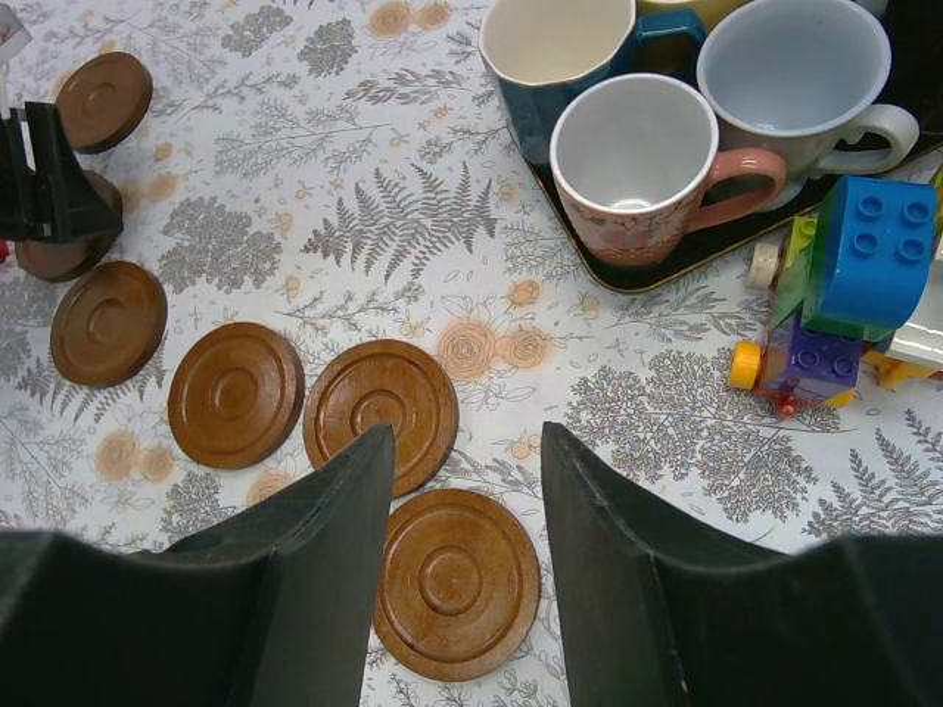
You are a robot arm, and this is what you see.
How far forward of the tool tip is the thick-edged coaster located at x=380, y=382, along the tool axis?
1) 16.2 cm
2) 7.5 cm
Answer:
1
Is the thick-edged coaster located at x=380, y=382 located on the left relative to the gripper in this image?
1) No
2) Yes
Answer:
2
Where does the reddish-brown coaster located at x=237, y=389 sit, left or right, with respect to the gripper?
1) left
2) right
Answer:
1
